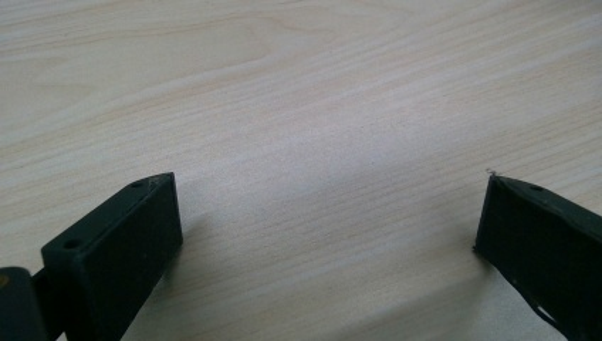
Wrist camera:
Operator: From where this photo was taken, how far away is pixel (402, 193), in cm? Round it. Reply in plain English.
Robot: The camera is separated from pixel (402, 193) by 11 centimetres.
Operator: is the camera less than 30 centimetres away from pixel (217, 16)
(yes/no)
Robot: Yes
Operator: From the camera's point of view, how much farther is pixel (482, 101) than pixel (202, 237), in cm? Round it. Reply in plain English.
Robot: Along the optical axis, pixel (482, 101) lies beyond pixel (202, 237) by 2 centimetres.
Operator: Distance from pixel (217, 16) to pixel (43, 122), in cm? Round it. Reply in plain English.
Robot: Between pixel (43, 122) and pixel (217, 16), the distance is 9 centimetres.
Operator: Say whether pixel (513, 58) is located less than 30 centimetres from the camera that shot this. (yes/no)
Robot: Yes
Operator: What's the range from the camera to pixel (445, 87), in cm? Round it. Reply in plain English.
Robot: Pixel (445, 87) is at a depth of 13 centimetres.
